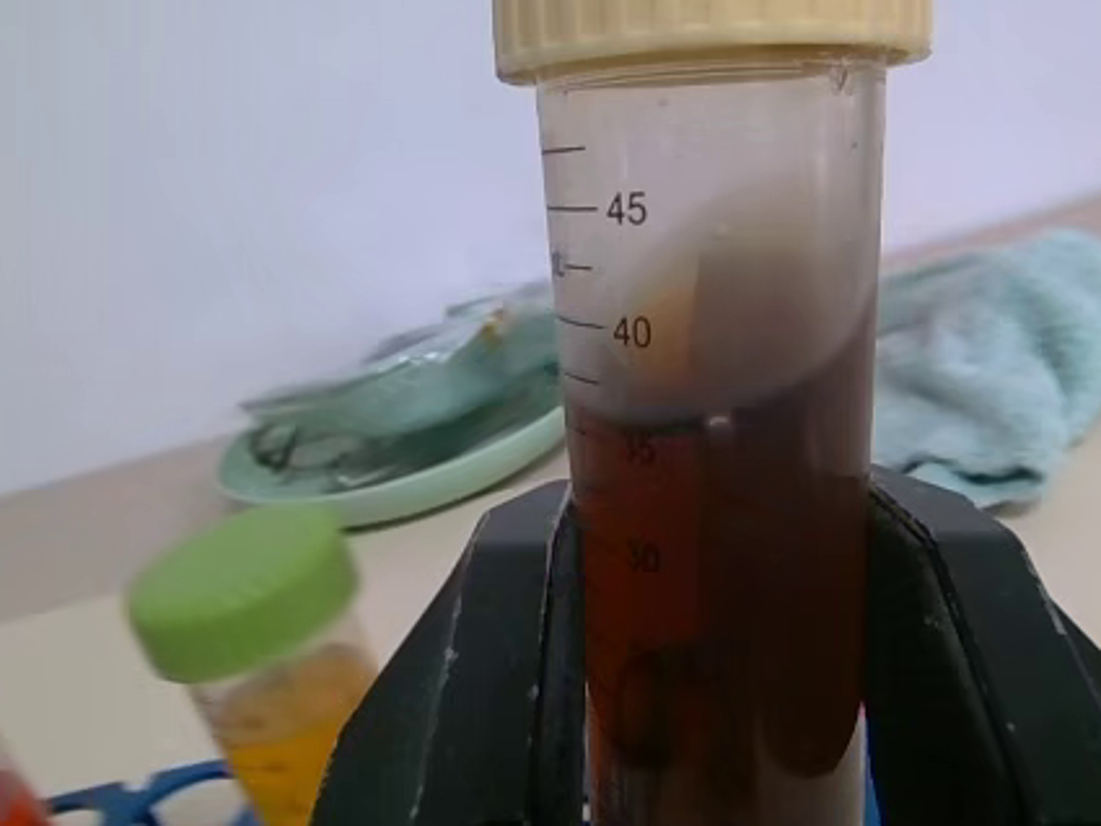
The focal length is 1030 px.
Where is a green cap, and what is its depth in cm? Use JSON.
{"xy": [239, 596], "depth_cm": 14.7}
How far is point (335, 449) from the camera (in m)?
0.489
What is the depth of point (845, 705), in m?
0.088
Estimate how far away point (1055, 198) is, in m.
0.624
